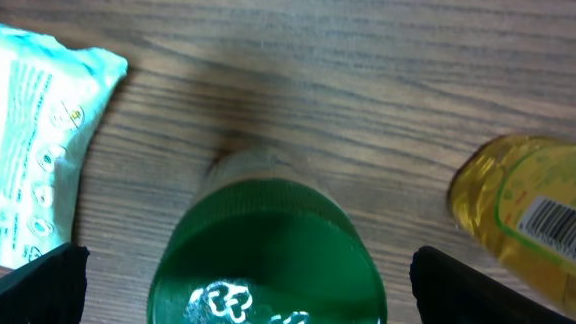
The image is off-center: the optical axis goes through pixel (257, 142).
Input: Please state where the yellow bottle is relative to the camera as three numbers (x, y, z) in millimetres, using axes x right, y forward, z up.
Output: (106, 132, -22)
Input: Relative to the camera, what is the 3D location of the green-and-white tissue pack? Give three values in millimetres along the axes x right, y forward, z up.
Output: (-92, 129, 22)
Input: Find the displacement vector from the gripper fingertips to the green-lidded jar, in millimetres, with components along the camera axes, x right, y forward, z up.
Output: (2, -25, 9)
